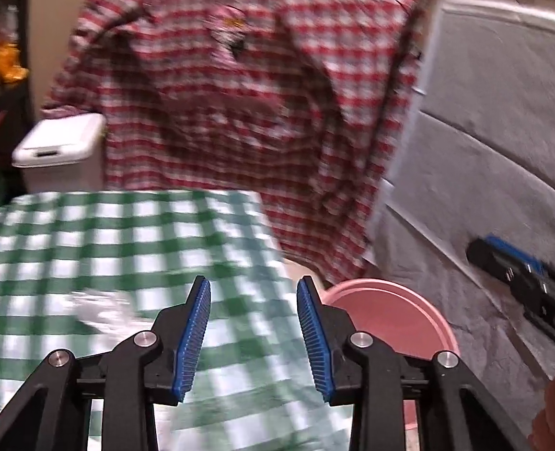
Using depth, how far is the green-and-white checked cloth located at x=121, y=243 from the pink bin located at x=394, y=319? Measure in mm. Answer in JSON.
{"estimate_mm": 459}

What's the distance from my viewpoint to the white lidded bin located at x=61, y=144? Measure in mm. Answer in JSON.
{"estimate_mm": 475}

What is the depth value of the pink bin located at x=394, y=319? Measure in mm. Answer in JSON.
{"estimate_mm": 475}

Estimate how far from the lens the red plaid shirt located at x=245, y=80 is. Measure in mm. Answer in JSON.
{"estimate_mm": 601}

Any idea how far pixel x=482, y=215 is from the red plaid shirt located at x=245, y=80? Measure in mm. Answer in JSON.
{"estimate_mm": 545}

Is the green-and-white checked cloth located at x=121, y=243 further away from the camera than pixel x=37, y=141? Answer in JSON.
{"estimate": false}

